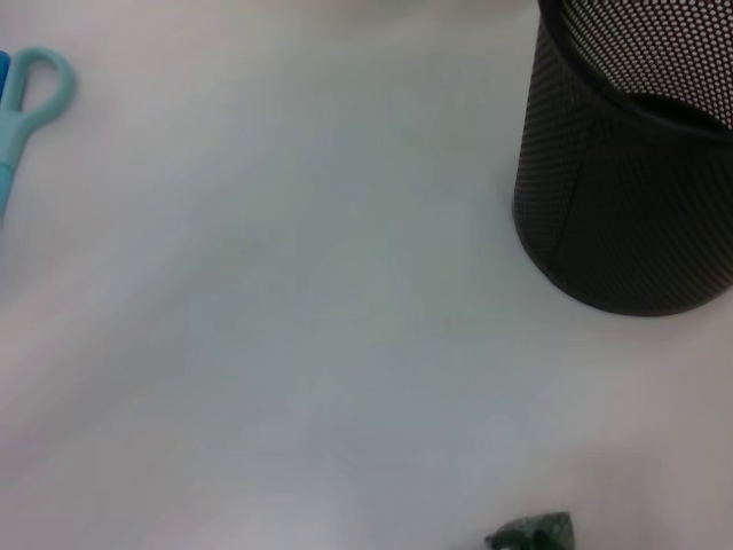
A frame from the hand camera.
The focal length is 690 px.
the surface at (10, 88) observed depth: 27.8 centimeters
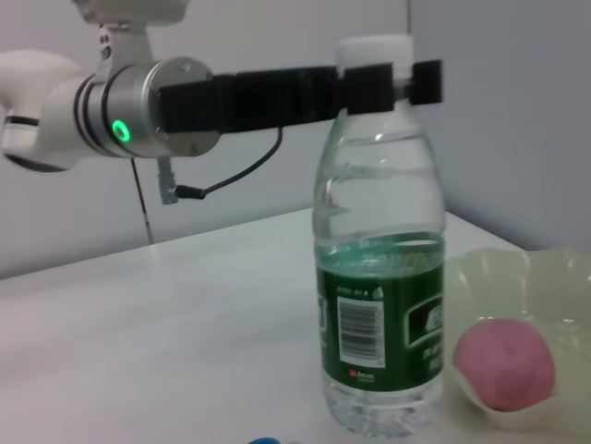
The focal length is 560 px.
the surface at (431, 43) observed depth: 74.0 centimeters
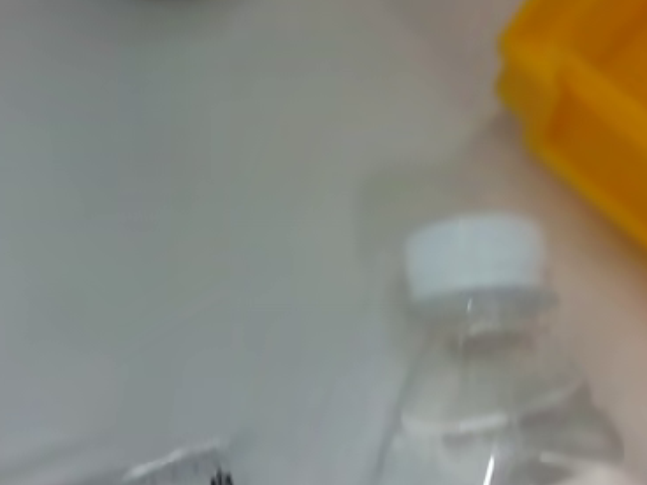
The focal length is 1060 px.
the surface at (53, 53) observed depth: 28.4 centimeters
